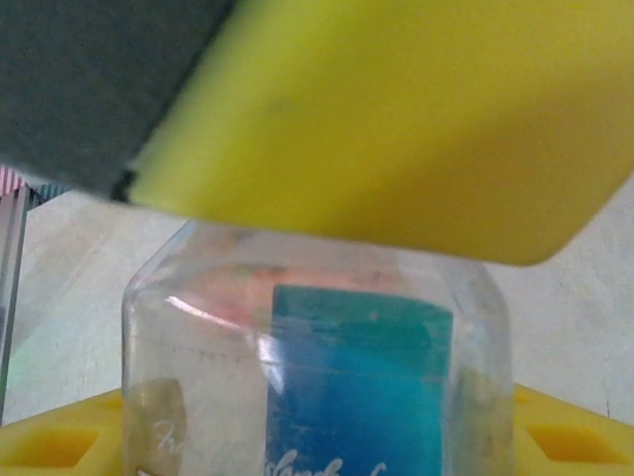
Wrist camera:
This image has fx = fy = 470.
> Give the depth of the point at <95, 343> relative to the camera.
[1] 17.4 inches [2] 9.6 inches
1
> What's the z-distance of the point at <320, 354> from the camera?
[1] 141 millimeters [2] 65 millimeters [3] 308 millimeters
2
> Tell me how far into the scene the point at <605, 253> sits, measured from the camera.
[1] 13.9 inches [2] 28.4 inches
1
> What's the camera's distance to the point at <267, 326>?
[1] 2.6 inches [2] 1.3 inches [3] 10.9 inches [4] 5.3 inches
1
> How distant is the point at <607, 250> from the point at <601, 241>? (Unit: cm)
0.9 centimeters
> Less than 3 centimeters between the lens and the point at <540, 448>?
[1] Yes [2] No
2
